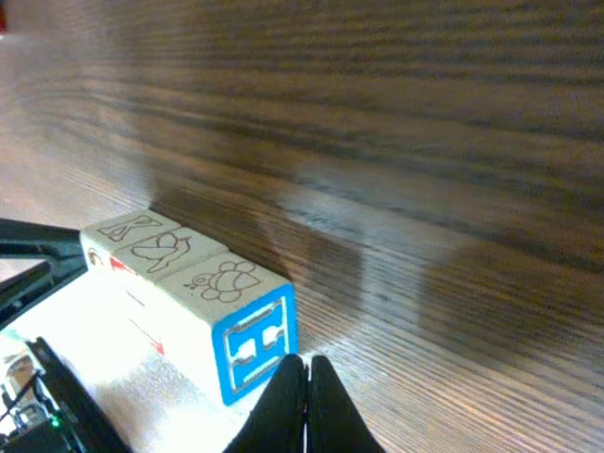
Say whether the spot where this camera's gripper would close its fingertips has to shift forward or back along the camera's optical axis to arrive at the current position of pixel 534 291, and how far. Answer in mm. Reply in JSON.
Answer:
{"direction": "back", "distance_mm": 21}

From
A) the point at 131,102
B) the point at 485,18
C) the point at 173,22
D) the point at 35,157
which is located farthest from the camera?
the point at 35,157

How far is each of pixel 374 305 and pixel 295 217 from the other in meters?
0.03

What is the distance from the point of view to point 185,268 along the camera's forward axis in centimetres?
12.9

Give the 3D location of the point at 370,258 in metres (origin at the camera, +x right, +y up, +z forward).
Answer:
(0.017, -0.008, 0.099)

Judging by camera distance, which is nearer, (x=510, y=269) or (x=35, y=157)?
(x=510, y=269)

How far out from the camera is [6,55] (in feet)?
0.85

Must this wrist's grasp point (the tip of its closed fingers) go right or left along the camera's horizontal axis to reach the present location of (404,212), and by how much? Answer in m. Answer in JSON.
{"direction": "right", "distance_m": 0.022}

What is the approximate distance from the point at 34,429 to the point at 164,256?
18.24 inches

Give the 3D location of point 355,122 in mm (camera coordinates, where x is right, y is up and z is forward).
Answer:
(12, 23, 89)

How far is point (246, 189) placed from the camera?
4.91 inches

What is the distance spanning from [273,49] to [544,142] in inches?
2.53

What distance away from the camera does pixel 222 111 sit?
0.396ft

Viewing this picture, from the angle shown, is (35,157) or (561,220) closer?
(561,220)

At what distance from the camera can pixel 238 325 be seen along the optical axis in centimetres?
10.9

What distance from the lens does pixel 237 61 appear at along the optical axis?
10.9 centimetres

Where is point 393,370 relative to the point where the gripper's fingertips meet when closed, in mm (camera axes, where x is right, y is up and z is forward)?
(23, -3, 10)

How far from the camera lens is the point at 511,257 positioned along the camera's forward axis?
0.07m

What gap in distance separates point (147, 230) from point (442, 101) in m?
0.12

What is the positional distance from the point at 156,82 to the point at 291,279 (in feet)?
0.27

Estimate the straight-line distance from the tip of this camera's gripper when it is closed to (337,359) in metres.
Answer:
0.03

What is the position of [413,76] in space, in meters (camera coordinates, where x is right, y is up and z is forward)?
(0.021, 0.028, 0.077)

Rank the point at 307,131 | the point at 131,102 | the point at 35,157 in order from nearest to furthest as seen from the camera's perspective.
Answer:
the point at 307,131 → the point at 131,102 → the point at 35,157

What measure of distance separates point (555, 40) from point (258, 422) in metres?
0.07

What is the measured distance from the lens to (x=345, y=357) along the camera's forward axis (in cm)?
11.7

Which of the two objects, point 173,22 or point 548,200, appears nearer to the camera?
point 548,200

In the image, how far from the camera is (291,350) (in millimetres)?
128
